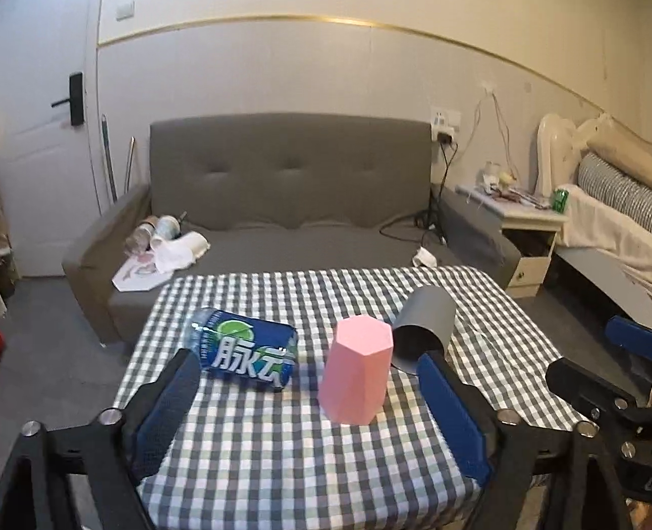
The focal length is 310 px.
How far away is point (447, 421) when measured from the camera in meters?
0.083

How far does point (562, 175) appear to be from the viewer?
131.1 centimetres

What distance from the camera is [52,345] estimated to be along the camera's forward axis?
0.899 meters

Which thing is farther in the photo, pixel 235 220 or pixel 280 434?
pixel 235 220

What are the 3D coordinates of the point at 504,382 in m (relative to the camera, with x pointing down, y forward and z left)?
(0.142, 0.316, -0.222)

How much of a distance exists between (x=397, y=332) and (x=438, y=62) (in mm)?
1309

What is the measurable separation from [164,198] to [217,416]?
1.079 m

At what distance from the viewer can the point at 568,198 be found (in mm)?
1140

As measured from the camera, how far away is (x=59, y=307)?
3.610 feet

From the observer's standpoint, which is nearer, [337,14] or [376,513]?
[376,513]

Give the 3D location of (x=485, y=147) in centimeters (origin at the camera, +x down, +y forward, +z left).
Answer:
(-58.8, 133.8, -81.0)

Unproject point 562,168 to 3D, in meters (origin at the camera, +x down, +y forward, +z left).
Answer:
(-0.535, 1.293, -1.321)

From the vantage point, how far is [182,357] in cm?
9.7

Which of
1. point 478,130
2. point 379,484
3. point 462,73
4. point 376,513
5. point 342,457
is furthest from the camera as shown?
point 478,130

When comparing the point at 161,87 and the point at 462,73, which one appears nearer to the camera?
the point at 161,87

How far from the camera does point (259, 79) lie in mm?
1068

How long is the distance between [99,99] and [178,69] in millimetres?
398

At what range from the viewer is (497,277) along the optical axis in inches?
35.01

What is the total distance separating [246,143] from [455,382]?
1.175 metres

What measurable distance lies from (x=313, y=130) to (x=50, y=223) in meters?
1.437

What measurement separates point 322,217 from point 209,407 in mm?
1009

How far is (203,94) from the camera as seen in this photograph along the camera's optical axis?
1055mm

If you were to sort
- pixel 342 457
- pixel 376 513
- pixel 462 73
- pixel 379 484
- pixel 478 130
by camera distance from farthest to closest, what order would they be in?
pixel 478 130 > pixel 462 73 > pixel 342 457 > pixel 379 484 > pixel 376 513
